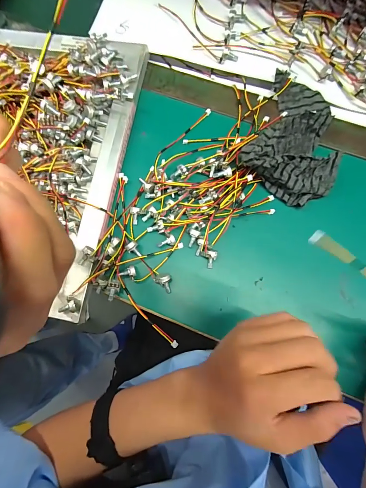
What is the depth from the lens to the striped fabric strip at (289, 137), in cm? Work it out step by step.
Edges: (328, 102), (267, 190)
Actual size across the view ≈ 14.1 cm
Apparent size = √((328 − 267)² + (190 − 102)²) = 107 px
Focal length ≈ 270 px
Distance = focal length × actual size ÷ apparent size = 270 × 14.1 ÷ 107 = 35.6 cm
